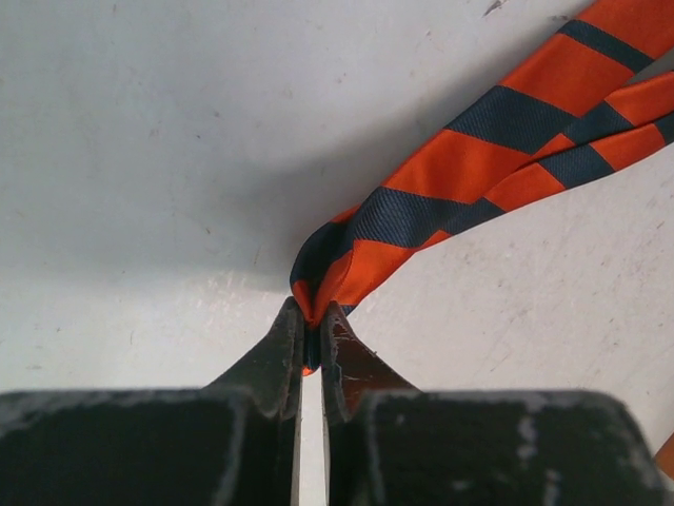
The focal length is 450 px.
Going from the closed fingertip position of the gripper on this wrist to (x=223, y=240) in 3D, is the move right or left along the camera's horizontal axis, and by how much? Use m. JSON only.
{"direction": "left", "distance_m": 0.030}

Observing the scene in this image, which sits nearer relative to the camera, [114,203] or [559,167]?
[114,203]

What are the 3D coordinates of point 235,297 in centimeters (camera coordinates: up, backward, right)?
(-1.6, -16.0, -3.6)

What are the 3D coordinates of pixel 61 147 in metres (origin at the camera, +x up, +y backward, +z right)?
(0.028, -0.116, -0.073)

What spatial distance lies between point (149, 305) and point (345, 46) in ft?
0.338

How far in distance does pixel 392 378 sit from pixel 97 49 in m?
0.106

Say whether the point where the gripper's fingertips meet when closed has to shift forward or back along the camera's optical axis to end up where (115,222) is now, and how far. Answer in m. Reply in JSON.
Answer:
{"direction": "back", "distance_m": 0.018}

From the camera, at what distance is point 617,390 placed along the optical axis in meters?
0.330

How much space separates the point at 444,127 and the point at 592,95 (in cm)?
6.3

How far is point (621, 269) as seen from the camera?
0.259m

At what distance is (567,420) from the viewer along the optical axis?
3.3cm

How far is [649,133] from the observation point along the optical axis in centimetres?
20.2

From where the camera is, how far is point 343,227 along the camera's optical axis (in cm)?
16.1

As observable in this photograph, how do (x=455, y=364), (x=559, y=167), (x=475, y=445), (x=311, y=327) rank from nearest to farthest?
(x=475, y=445), (x=311, y=327), (x=559, y=167), (x=455, y=364)

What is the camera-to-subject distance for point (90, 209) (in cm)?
12.6

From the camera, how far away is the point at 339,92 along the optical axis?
14.3 centimetres

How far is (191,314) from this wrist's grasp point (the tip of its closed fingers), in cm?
4.4

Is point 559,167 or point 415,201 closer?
point 415,201

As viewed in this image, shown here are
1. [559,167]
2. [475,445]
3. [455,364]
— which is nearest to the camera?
[475,445]

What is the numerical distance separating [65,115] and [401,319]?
147 mm

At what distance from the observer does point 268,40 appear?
0.127 meters

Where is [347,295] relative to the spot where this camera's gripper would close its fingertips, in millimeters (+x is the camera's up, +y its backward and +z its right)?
(3, -11, 11)

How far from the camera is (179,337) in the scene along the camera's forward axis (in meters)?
0.157

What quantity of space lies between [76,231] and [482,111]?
0.454 ft

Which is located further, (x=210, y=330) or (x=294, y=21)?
(x=210, y=330)

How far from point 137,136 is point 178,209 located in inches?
0.96

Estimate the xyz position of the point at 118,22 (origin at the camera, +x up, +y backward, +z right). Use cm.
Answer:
(5.7, -11.0, -5.4)
